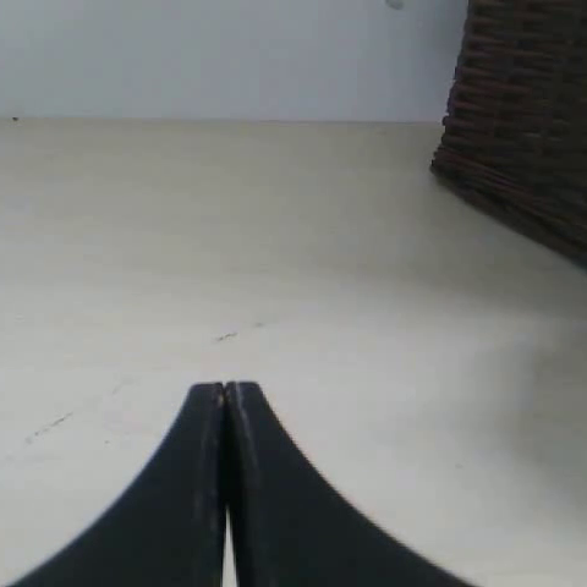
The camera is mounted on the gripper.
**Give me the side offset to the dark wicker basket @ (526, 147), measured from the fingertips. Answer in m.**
Right by 0.234 m

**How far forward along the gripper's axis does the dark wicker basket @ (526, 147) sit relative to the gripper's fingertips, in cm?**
~36.5 cm

